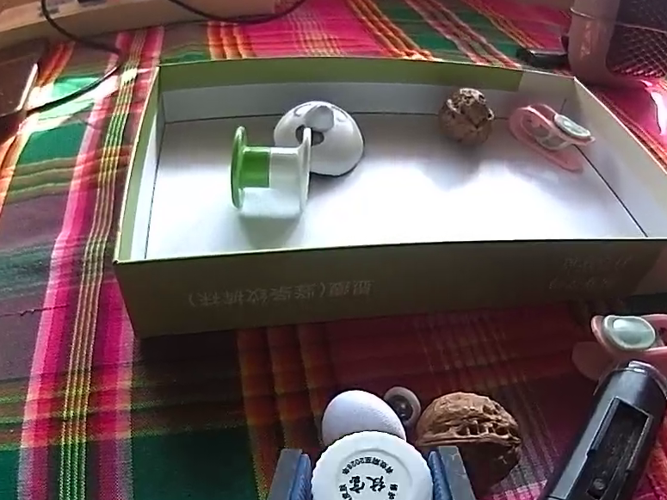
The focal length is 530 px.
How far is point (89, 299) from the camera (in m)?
0.177
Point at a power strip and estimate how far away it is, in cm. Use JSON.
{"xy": [135, 7], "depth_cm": 33.9}
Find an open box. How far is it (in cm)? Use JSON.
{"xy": [410, 282], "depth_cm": 17.5}
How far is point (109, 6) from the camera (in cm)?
33.0
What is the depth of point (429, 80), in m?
0.265
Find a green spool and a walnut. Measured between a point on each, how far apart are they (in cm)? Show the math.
Green spool: pixel (258, 170), depth ≈ 19.8 cm
Walnut: pixel (466, 116), depth ≈ 24.8 cm
Gap in the image plane ≈ 10.3 cm
Depth gap = 24.8 − 19.8 = 5.0 cm
Distance = √(gap in the image plane² + depth gap²) = √(10.3² + 5.0²) = 11.4 cm
